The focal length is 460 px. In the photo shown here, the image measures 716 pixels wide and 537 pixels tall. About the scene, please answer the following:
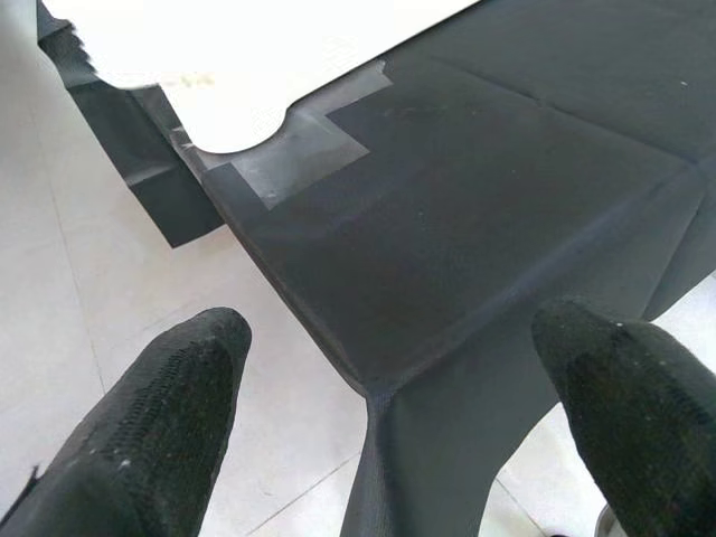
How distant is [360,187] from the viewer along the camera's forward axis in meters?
0.255

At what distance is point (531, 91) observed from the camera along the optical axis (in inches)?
11.26

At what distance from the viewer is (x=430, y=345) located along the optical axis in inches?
7.28

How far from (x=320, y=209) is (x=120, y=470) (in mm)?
200

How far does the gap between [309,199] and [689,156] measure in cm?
20.3

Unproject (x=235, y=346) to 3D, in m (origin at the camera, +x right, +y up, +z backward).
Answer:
(-0.025, -0.015, -0.089)

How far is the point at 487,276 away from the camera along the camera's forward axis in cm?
20.4

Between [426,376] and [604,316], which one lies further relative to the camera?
[426,376]

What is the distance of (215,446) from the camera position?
7.8cm

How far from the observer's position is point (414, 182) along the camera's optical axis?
251 mm

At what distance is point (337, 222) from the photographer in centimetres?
24.1

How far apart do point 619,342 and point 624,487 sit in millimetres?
22

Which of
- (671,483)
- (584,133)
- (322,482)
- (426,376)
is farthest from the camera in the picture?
(322,482)

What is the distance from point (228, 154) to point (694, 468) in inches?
11.12

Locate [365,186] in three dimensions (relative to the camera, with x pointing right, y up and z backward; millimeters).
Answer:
(1, 46, -255)

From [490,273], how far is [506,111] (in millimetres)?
126

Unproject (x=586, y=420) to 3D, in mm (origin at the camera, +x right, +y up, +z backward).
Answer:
(40, -27, -81)

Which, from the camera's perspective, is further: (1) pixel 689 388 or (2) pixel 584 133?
(2) pixel 584 133

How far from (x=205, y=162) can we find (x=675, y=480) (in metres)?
0.284

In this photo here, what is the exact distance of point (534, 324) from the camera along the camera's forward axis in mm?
102

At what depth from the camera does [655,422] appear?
2.59 inches

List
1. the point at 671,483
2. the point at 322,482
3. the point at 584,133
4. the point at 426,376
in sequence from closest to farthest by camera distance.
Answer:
the point at 671,483 → the point at 426,376 → the point at 584,133 → the point at 322,482

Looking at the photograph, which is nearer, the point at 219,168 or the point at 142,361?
the point at 142,361
